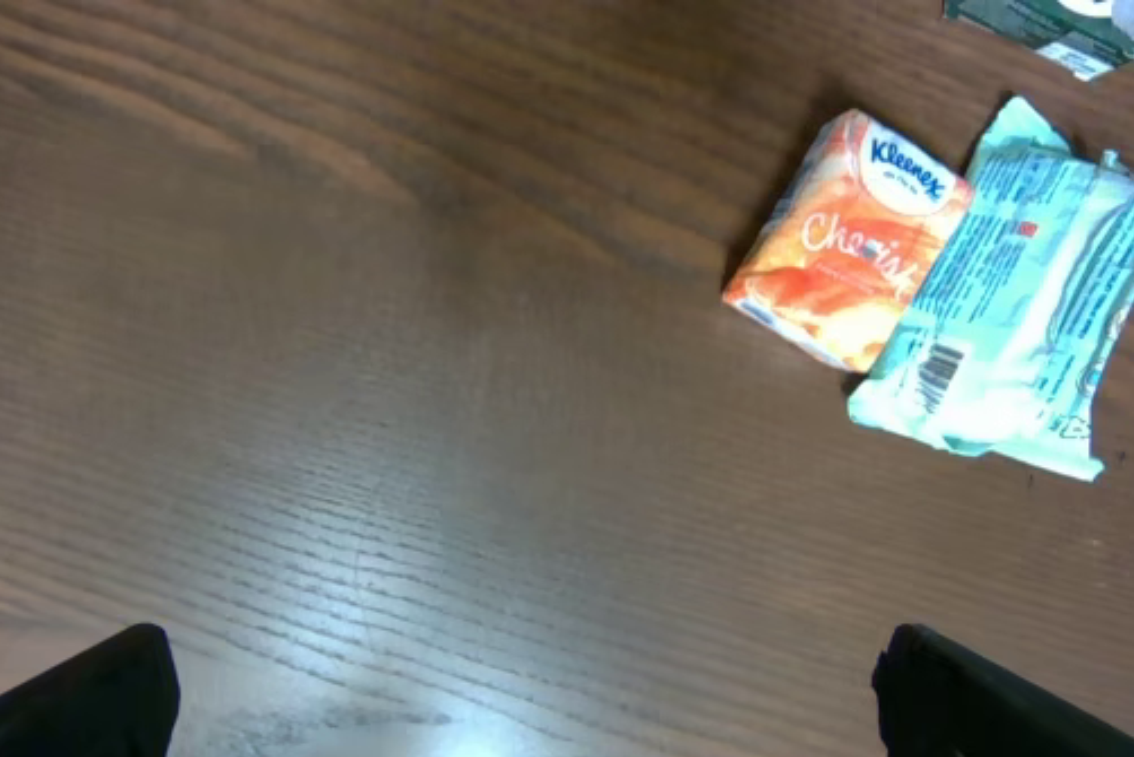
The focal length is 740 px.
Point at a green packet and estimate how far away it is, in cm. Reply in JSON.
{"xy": [979, 387], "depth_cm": 24.8}
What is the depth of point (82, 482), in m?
0.259
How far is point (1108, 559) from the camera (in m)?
0.295
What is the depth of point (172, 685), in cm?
9.8
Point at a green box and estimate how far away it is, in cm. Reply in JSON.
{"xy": [1089, 35], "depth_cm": 24.8}
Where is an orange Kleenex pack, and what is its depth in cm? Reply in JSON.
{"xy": [859, 229], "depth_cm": 24.1}
